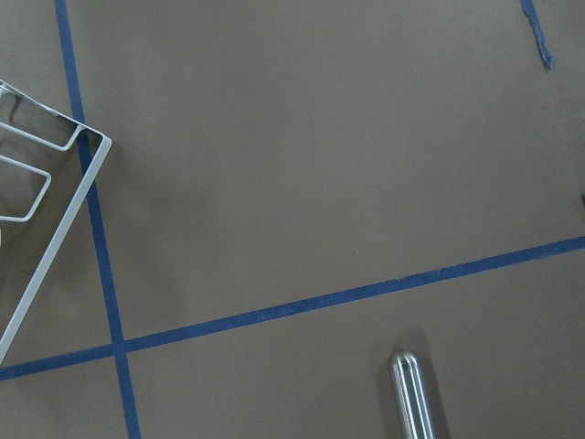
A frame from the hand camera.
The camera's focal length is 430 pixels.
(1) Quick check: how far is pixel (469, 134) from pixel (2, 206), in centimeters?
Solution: Estimated: 40.2 centimeters.
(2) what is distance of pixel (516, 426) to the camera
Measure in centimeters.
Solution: It's roughly 33.2 centimeters from the lens.
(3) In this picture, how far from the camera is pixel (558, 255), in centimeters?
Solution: Maybe 34.4 centimeters.
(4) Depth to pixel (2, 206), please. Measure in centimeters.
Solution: Approximately 36.3 centimeters.
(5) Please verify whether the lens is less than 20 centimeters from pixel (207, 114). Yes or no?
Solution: No
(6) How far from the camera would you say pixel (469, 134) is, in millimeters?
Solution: 357 millimeters or so.
